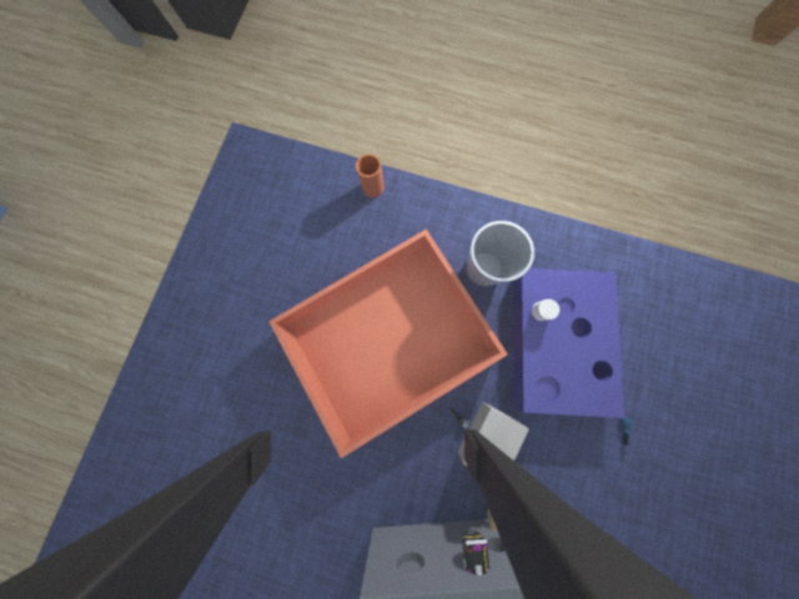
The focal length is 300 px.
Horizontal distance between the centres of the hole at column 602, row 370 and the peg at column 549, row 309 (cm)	11.8 centimeters
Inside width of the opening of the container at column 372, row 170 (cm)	3.3 centimeters
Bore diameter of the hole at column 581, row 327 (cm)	3.0 centimeters
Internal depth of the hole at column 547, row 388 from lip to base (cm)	0.5 centimeters
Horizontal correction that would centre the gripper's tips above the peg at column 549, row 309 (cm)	23.3 centimeters
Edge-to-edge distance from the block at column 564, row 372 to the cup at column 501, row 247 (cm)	1.3 centimeters
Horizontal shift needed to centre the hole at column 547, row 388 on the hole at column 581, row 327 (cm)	10.2 centimeters
